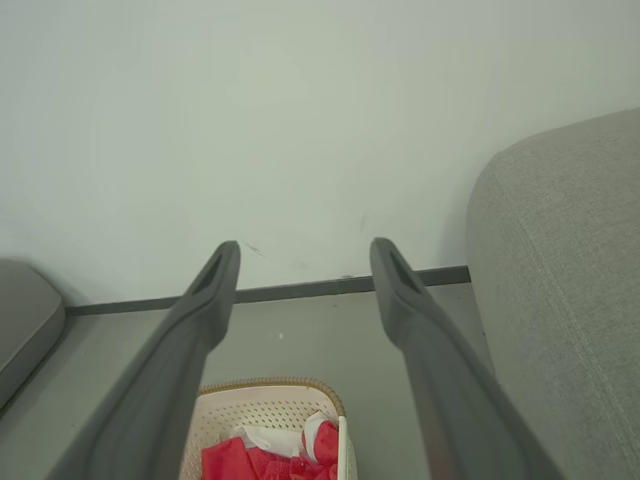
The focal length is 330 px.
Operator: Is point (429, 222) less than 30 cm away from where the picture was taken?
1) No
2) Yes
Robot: 1
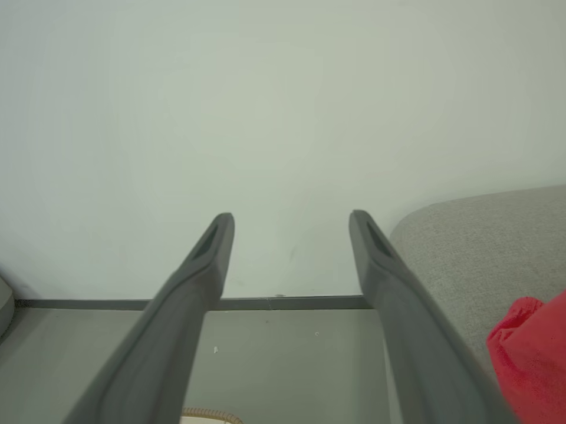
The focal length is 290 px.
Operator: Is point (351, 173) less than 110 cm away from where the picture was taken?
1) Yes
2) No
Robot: 1
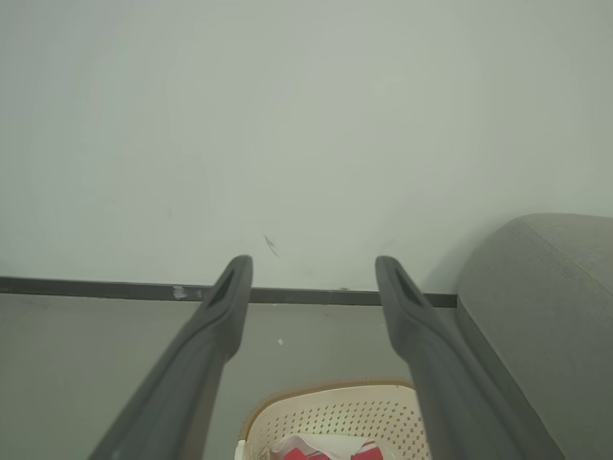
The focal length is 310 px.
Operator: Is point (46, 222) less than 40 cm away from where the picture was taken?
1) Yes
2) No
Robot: 2
